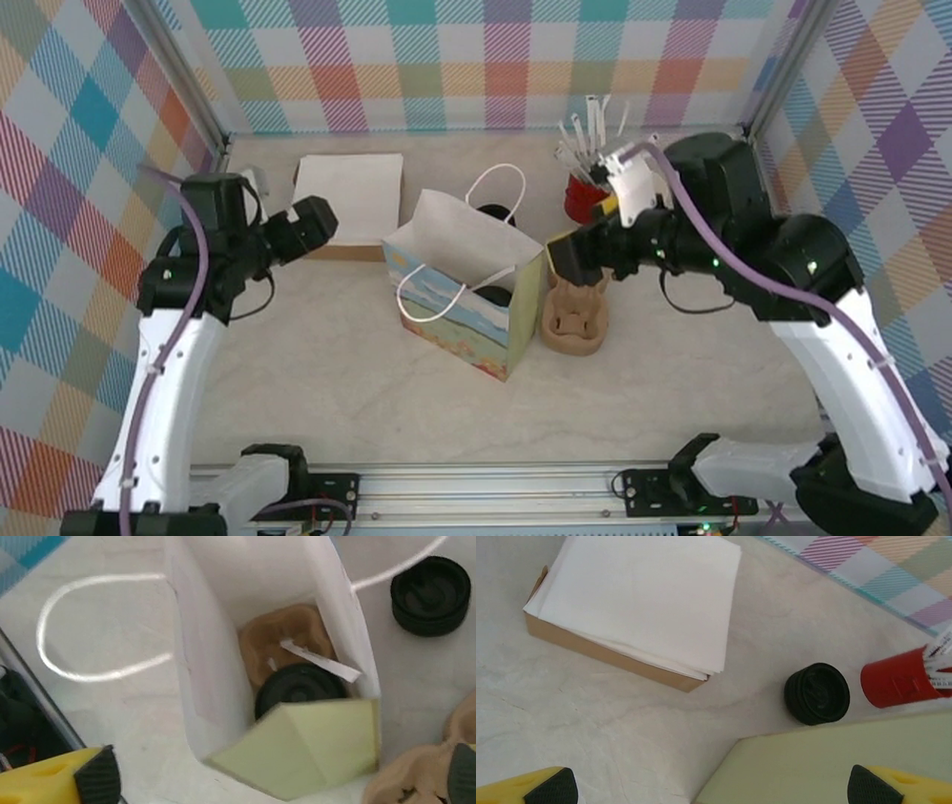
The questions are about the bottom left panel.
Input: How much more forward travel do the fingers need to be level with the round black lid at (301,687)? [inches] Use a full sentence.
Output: Looking down the gripper's axis, the fingertips are behind the round black lid at (301,687) by 9.6 in.
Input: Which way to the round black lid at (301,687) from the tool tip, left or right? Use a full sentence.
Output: To line up with the round black lid at (301,687), the gripper must shift right.
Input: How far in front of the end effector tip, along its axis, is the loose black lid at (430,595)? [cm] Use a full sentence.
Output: Along where the gripper points, the separation between its tips and the loose black lid at (430,595) is 38.5 cm.
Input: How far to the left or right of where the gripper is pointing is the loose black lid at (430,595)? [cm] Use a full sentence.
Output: The off-center distance of the loose black lid at (430,595) from the gripper centerline is 18.0 cm right.
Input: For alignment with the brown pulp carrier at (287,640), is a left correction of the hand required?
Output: no
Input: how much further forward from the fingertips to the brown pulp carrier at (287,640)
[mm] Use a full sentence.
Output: The axial distance from the jaws to the brown pulp carrier at (287,640) is 401 mm.
